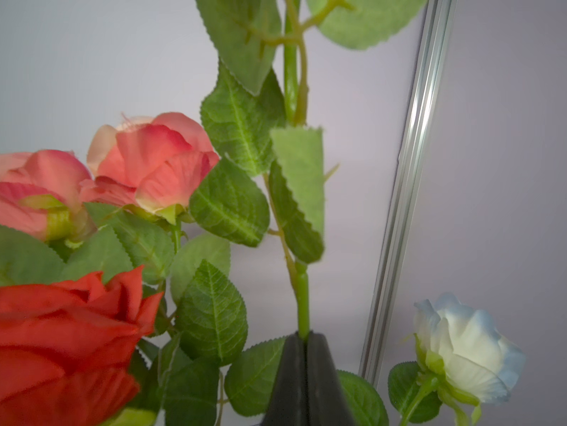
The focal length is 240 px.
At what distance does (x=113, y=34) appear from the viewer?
0.285 meters

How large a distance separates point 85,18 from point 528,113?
0.598 m

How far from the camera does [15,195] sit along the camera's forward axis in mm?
116

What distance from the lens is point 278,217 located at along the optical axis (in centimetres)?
7.8

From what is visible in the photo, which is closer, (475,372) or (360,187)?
(475,372)

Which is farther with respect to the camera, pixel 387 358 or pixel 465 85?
pixel 387 358

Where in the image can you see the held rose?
(303, 298)

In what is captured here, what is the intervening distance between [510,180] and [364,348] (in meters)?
0.378

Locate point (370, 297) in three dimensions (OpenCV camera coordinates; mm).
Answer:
(172, 155, 465)

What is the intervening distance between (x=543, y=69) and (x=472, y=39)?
0.106 metres

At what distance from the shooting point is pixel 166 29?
300 mm

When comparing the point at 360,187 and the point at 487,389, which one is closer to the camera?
the point at 487,389

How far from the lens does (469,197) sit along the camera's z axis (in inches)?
15.55

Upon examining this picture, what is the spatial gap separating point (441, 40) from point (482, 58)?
7.1 centimetres

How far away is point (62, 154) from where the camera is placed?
0.129m

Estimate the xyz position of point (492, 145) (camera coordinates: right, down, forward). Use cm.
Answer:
(33.6, -10.2, 37.1)

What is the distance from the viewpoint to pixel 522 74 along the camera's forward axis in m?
0.341

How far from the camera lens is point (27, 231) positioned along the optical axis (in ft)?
0.377
